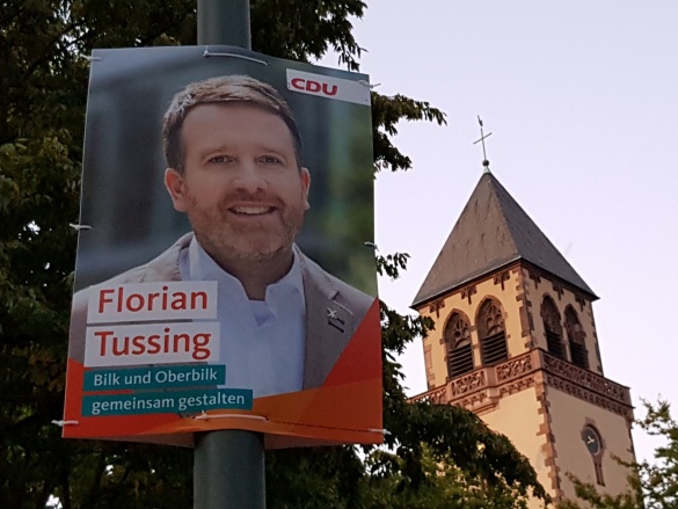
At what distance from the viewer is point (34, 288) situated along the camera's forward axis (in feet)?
29.5

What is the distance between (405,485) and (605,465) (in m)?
42.0

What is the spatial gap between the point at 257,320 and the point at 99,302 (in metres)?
0.69

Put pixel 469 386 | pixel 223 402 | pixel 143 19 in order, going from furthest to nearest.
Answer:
1. pixel 469 386
2. pixel 143 19
3. pixel 223 402

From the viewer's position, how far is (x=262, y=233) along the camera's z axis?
5597mm

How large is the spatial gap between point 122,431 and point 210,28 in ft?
6.56

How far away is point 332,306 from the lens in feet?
18.4

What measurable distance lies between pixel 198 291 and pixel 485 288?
4931 cm

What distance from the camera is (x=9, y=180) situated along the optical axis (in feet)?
28.5

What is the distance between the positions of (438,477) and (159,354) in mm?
22436

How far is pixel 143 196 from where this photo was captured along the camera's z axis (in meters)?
5.54

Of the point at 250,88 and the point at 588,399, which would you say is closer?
the point at 250,88

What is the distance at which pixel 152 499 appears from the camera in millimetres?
10845

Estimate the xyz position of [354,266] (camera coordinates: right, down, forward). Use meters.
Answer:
(0.07, 0.05, 5.71)

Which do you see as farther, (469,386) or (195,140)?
(469,386)

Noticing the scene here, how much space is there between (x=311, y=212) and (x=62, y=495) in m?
7.92

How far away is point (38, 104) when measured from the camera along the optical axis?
1041 cm

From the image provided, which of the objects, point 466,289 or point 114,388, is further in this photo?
point 466,289

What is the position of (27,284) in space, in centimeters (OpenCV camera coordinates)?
(-239, 23, 945)

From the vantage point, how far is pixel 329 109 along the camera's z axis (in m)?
5.91

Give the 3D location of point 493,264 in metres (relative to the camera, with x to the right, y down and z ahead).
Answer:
(6.84, 0.46, 54.01)

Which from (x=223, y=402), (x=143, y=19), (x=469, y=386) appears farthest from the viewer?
(x=469, y=386)

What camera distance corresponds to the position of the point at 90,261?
5392mm
